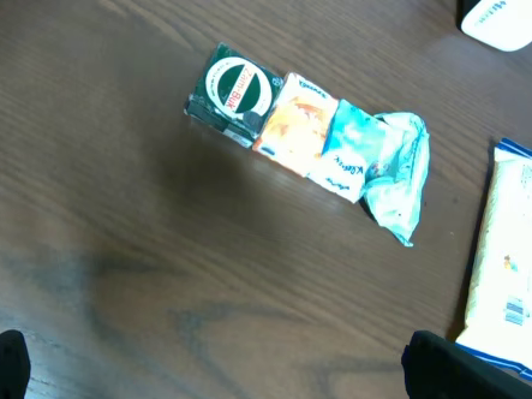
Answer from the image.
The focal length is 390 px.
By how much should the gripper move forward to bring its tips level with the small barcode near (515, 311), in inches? Roughly 8.0 inches.
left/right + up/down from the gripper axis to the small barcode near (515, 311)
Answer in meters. Right 0.272 meters; down 0.156 meters.
